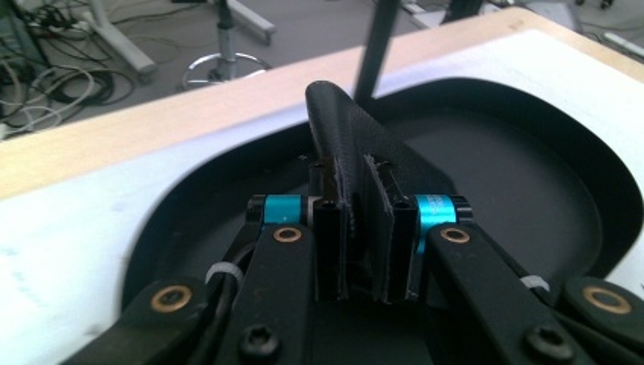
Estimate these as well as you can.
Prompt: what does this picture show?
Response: a black robot gripper with blue metallic parts reaching over a black round-edged tray on a white-topped table, with a dark flat piece between its fingers.

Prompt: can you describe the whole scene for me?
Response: a black two-fingered gripper with shiny blue parts is over a shallow black tray with a raised rim, and there's a thin dark piece with a rounded tip between its fingers. the tray sits on a white surface with a light wood edge. behind the table there's a grey floor with tangled cables, table legs and the base of a stool or chair.

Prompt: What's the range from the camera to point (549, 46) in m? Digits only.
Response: 0.385

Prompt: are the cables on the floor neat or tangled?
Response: tangled

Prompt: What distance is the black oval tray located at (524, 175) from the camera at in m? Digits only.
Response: 0.228

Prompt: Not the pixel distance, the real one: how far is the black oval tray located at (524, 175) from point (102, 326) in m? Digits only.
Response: 0.260

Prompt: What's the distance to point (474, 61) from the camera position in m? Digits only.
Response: 0.359

